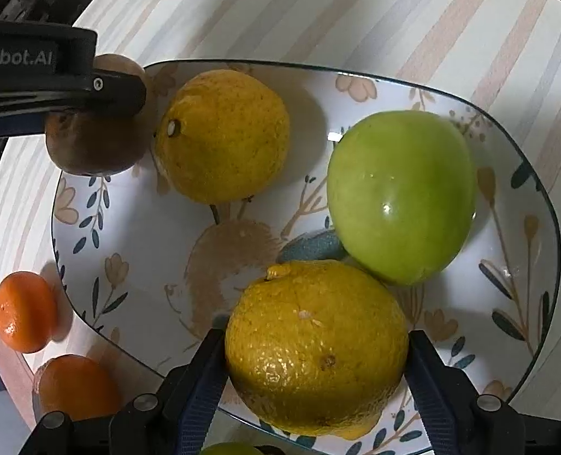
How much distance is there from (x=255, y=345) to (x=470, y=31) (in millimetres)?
189

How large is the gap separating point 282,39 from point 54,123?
0.447ft

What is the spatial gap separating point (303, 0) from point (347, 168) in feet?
0.488

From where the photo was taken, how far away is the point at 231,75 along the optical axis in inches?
4.87

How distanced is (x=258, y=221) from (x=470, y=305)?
0.105 meters

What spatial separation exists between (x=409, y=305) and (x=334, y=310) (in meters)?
0.062

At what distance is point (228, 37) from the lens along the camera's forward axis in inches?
7.70

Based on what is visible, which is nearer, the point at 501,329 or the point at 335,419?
the point at 335,419

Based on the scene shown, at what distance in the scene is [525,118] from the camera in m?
0.130

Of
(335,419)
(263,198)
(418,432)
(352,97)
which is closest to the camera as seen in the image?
(335,419)

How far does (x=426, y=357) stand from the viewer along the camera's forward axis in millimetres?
85

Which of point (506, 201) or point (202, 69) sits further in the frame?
point (202, 69)

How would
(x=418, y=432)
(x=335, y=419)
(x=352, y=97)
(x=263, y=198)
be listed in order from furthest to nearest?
1. (x=263, y=198)
2. (x=352, y=97)
3. (x=418, y=432)
4. (x=335, y=419)

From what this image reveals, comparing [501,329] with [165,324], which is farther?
[165,324]

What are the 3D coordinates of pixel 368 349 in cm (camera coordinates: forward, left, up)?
(8.3, -2.3, -3.2)

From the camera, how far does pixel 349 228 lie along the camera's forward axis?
106 millimetres

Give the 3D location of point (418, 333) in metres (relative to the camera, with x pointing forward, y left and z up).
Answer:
(0.099, -0.044, -0.034)

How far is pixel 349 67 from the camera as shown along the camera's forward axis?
0.165 m

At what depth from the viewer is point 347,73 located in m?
0.135

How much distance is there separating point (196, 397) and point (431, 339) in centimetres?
9.9

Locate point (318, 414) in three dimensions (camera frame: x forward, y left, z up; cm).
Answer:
(8.2, -1.0, -5.1)

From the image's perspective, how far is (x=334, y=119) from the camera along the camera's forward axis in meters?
0.148

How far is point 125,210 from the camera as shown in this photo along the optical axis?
0.194m
